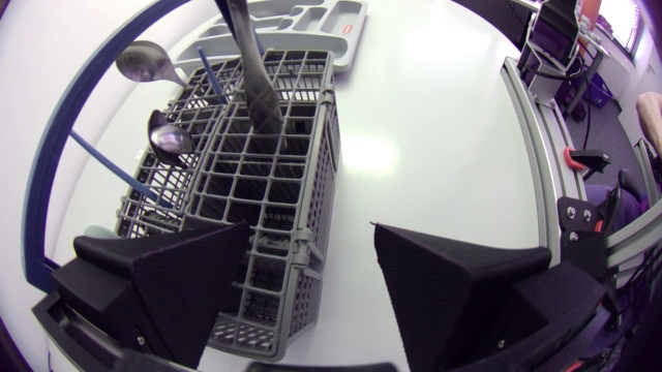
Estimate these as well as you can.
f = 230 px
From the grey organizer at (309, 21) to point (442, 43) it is 11.0 inches.
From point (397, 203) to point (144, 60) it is 11.1 inches.
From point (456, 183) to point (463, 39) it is 14.2 inches.
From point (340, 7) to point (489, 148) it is 17.3 inches.
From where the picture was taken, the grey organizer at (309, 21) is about 16.9 inches away.
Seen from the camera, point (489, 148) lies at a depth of 9.7 inches.
